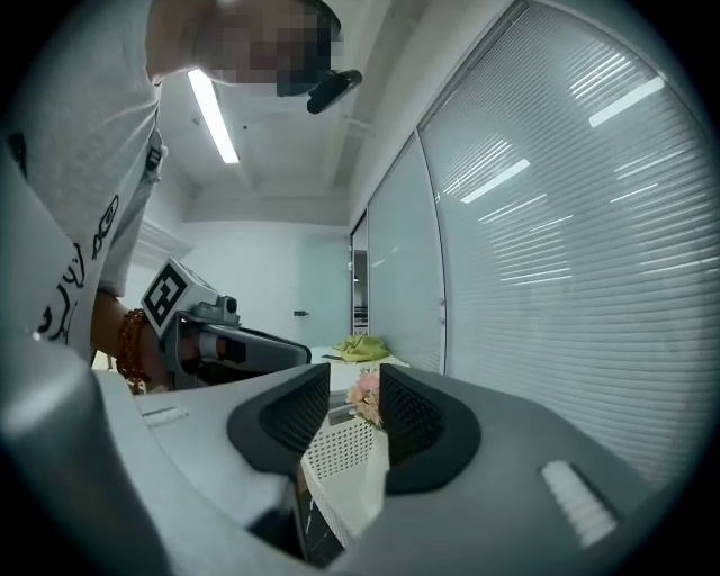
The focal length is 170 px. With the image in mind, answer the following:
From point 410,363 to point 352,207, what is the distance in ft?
7.985

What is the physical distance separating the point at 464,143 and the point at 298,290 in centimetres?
256.7

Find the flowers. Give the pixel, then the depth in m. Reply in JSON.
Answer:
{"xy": [363, 394], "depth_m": 0.271}

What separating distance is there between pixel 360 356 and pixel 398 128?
6.270 feet

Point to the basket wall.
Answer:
(336, 450)

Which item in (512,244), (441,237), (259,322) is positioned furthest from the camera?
(259,322)

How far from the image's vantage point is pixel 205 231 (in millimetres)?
2277

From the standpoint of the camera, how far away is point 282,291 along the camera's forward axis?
98.64 inches

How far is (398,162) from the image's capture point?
122.8 cm

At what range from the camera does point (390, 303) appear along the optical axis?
1326 mm

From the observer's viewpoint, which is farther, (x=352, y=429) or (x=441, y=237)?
(x=441, y=237)

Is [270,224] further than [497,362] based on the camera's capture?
Yes

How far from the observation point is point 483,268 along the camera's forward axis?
1.928 feet

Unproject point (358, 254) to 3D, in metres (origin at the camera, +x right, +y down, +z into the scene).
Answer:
(-0.020, -0.500, 2.822)

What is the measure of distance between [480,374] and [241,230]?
335.9cm

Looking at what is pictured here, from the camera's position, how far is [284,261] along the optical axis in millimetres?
2565

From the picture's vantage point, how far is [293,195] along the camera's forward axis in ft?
8.952

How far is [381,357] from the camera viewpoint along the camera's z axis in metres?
1.160

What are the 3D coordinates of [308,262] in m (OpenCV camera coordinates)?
(-0.814, -0.352, 2.656)
